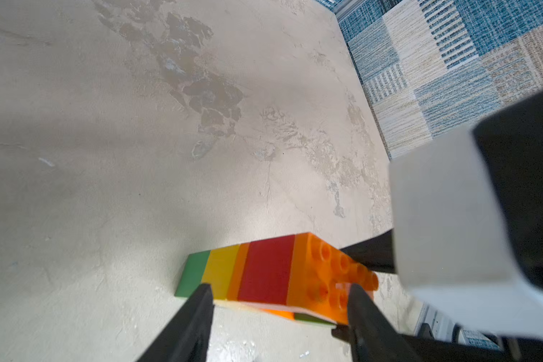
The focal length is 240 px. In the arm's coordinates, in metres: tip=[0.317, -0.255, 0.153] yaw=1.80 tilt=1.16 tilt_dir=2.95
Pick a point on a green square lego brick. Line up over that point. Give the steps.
Green square lego brick: at (191, 277)
Where the gripper would land: (159, 303)
Gap right in the picture ~ 0.012 m
Gap up in the picture ~ 0.016 m
Picture right, in the arm's axes = (cos(yaw), sin(yaw)) = (cos(1.80), sin(1.80)) = (-0.227, 0.974)
Picture up, in the arm's axes = (-sin(yaw), cos(yaw)) = (-0.974, -0.227)
Move = gap right * picture right + gap up * picture up = 0.012 * (-0.227, 0.974) + 0.016 * (-0.974, -0.227) = (-0.018, 0.008) m
Target = tip + move = (0.317, -0.255) + (-0.018, 0.008) = (0.299, -0.247) m
Distance to move = sqrt((-0.018)**2 + 0.008**2) = 0.01970 m
Already lined up (within 0.02 m)? 0.01970 < 0.02, so yes
